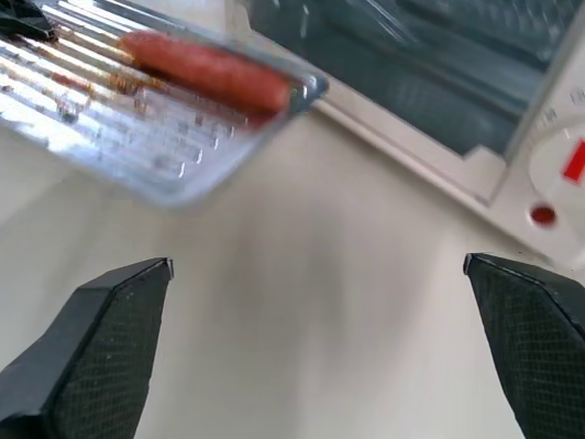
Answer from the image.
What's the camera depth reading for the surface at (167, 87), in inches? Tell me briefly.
Maybe 8.9in.
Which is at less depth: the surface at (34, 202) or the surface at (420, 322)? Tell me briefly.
Looks like the surface at (420, 322).
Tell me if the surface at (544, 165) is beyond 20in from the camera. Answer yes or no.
no
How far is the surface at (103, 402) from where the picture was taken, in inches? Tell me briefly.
That's 2.6in.
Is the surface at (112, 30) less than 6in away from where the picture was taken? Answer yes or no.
no
